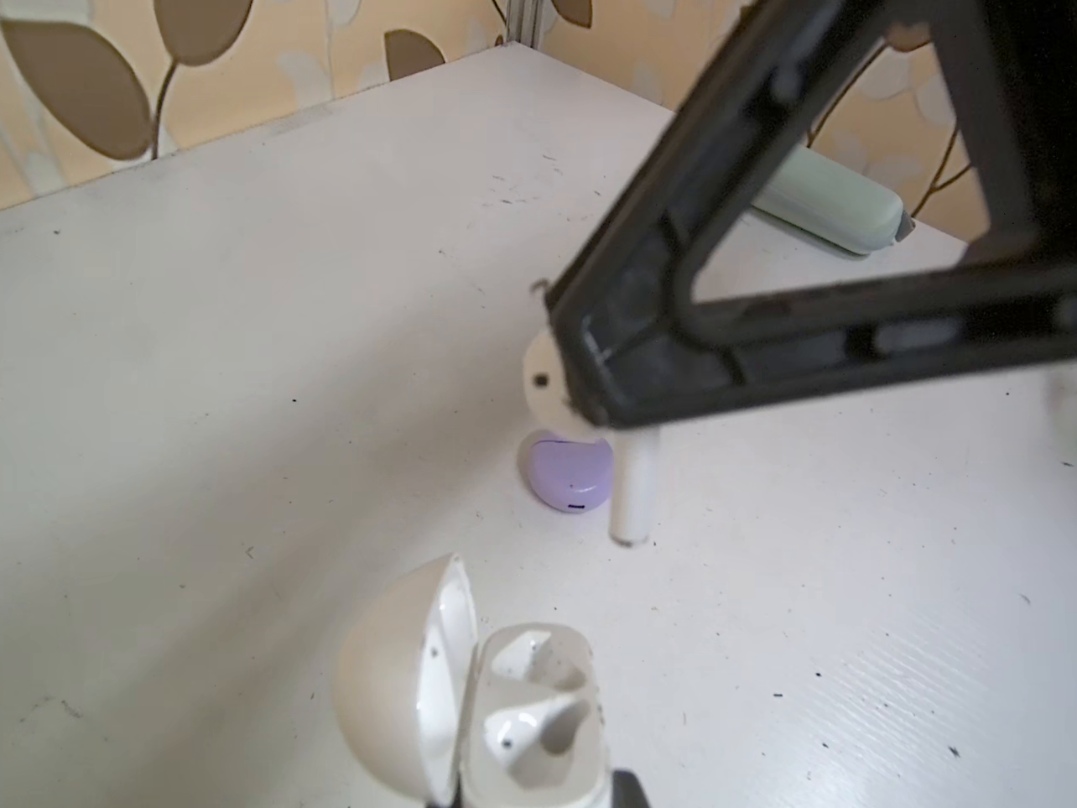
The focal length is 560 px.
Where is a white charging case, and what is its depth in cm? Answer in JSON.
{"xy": [470, 713], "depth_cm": 8.2}
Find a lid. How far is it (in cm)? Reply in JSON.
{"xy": [403, 664], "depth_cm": 8.0}
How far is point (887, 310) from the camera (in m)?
0.058
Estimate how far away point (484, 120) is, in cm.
57.2
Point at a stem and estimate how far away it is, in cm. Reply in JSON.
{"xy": [174, 59], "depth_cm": 44.4}
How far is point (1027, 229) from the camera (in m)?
0.072
